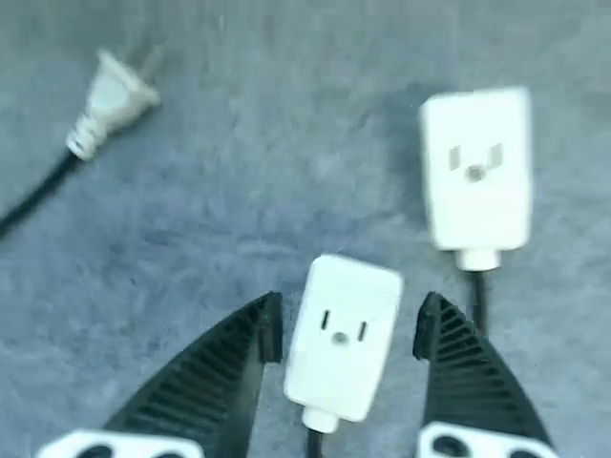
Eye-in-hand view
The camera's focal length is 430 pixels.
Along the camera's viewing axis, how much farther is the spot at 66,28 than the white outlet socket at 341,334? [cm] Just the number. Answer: 5.2
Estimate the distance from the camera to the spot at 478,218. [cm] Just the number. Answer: 15.5
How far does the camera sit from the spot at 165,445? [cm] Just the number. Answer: 7.6
